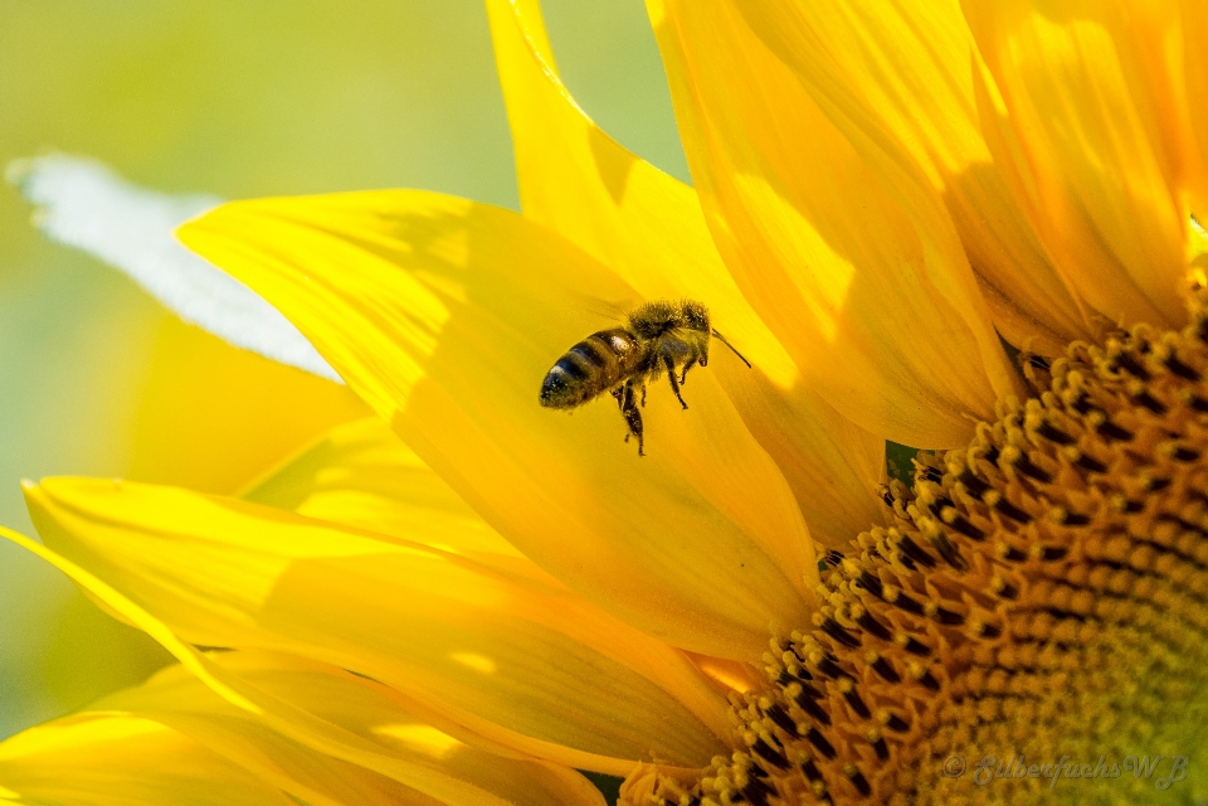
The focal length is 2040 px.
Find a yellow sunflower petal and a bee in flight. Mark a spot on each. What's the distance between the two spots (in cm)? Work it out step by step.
Yellow sunflower petal: pixel (394, 620), depth ≈ 14.9 cm
Bee in flight: pixel (633, 360), depth ≈ 14.9 cm
Offset across the image ≈ 2.6 cm
Depth offset = 14.9 − 14.9 = 0.0 cm
Distance = √(offset across the image² + depth offset²) = √(2.6² + 0.0²) = 2.6 cm
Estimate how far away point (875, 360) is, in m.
0.151
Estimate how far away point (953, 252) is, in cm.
14.6
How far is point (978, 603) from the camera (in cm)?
14.5
